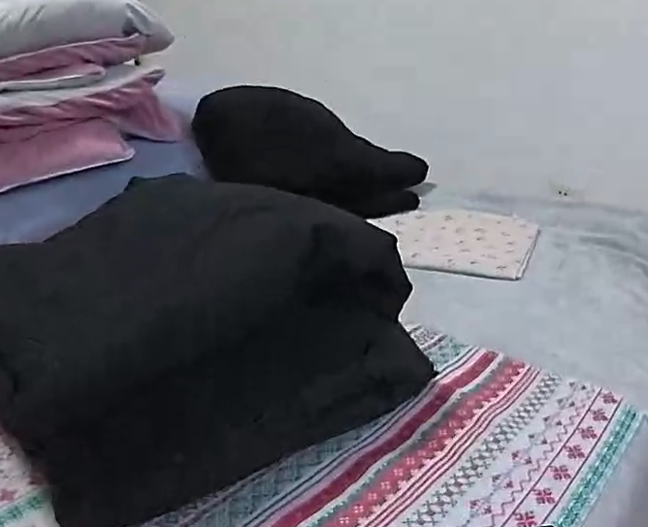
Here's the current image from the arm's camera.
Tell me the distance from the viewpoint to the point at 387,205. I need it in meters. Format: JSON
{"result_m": 0.945}
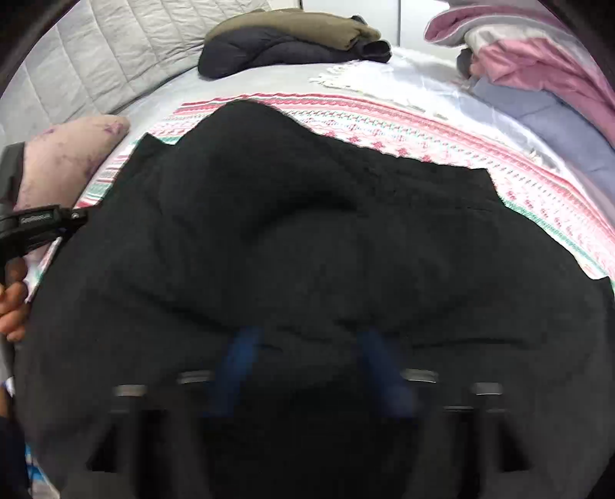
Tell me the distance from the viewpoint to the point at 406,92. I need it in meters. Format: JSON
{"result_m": 0.287}
